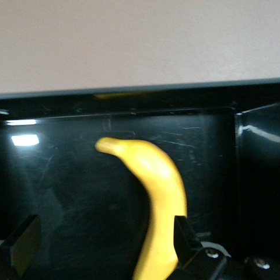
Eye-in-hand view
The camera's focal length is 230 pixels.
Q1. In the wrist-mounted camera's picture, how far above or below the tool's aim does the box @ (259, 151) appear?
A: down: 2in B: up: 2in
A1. B: up: 2in

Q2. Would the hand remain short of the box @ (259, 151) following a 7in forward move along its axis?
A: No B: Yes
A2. A: No

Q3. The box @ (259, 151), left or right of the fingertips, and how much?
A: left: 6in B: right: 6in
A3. B: right: 6in

